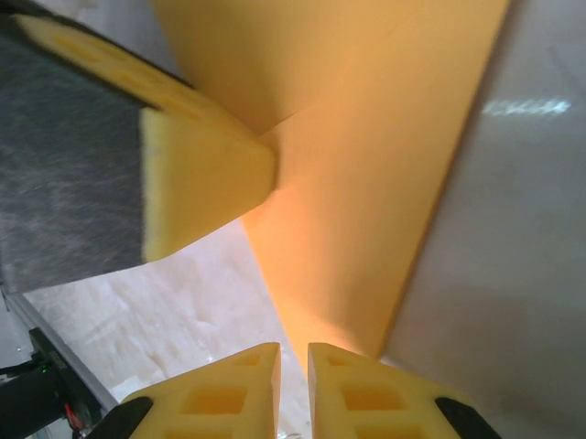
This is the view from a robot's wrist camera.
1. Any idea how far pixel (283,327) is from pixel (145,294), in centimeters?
10.4 centimeters
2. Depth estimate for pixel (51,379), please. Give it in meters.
0.379 meters
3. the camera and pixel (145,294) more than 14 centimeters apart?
yes
